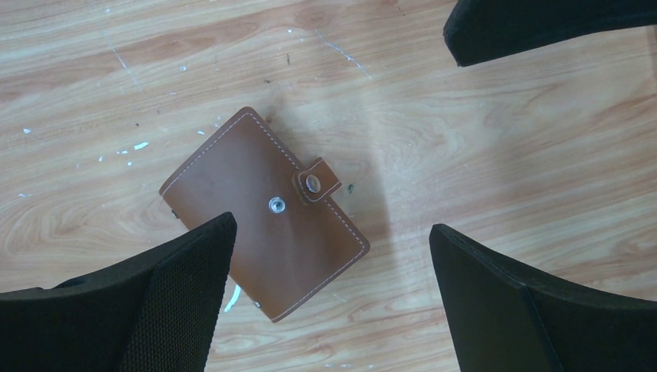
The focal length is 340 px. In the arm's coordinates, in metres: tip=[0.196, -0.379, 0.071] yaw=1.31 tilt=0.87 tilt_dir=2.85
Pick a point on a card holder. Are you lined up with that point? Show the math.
Card holder: at (263, 209)
Going straight down, the gripper lands at: (331, 223)
Offset right in the image: about -0.038 m
Offset up in the image: about 0.006 m
Image right, in the arm's axes = (cos(yaw), sin(yaw)) = (cos(1.31), sin(1.31)) = (0.258, 0.966)
Image up, in the arm's axes = (-sin(yaw), cos(yaw)) = (-0.966, 0.258)
Move = offset right * image right + offset up * image up = -0.038 * (0.258, 0.966) + 0.006 * (-0.966, 0.258) = (-0.016, -0.035) m
Goal = tip + move = (0.196, -0.379) + (-0.016, -0.035) = (0.180, -0.414) m
Distance to move = sqrt((-0.016)^2 + (-0.035)^2) = 0.038 m
Lined up (within 0.02 m)? 0.038 >= 0.02, so no
